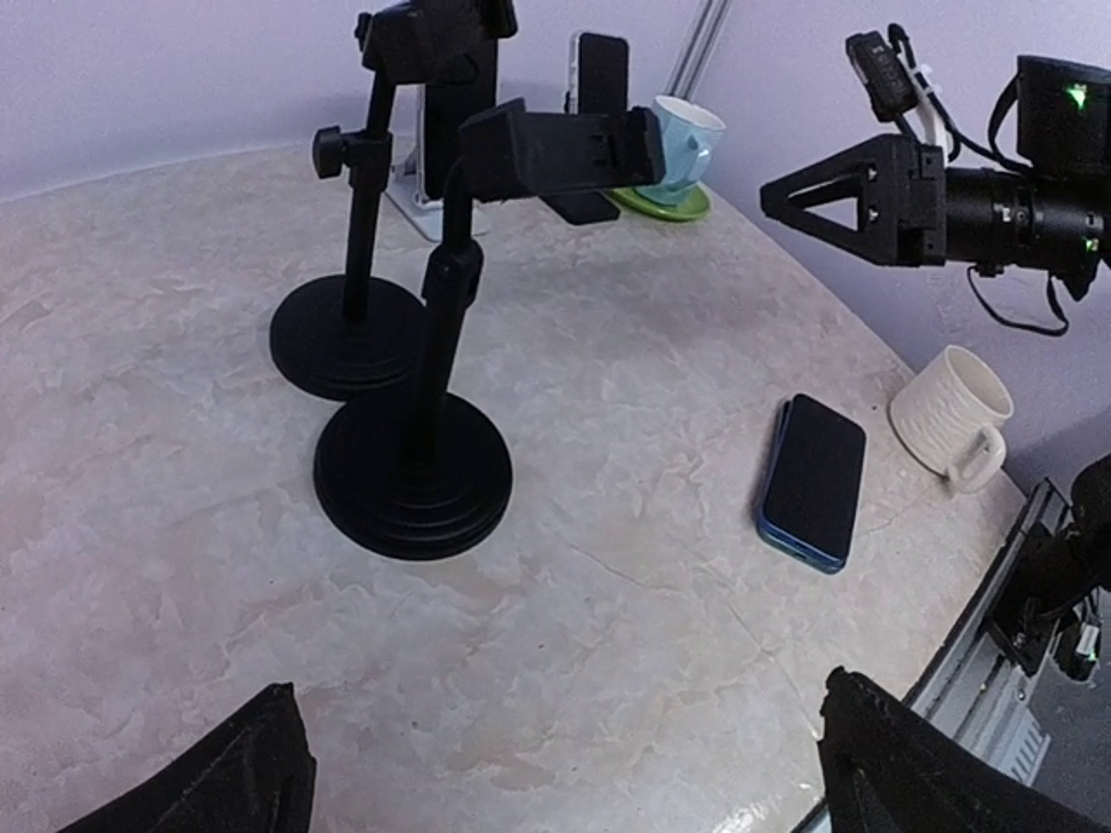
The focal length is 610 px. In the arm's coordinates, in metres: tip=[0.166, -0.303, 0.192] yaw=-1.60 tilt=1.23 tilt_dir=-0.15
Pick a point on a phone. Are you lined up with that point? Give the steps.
Phone: pixel (815, 481)
Going straight down, the gripper lands at: (433, 819)
Error right in the image ≈ 0.242 m
Error up in the image ≈ 0.217 m
Image right, in the arm's axes = (cos(yaw), sin(yaw)) = (cos(-1.60), sin(-1.60)) = (-0.029, -1.000)
Image up, in the arm's axes = (-sin(yaw), cos(yaw)) = (1.000, -0.029)
Move = error right × image right + error up × image up = 0.242 × (-0.029, -1.000) + 0.217 × (1.000, -0.029) = (0.210, -0.248) m
Target = tip + move = (0.166, -0.303) + (0.210, -0.248) = (0.376, -0.551) m
Length of the move = √(0.210² + (-0.248)²) = 0.325 m
Lined up (within 0.02 m)? 0.325 ≥ 0.02, so no
